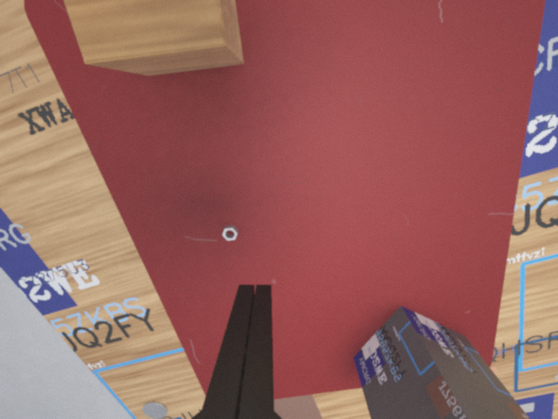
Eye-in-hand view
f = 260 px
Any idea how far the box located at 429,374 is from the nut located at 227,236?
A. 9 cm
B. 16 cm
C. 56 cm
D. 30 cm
B

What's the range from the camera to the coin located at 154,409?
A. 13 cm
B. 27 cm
B

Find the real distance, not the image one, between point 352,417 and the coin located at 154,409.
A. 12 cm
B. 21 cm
B

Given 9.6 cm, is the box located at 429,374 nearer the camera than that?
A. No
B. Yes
A

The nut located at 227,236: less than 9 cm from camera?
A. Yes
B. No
B

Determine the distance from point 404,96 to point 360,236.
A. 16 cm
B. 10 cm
B

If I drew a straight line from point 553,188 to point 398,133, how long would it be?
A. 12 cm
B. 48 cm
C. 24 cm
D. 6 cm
A

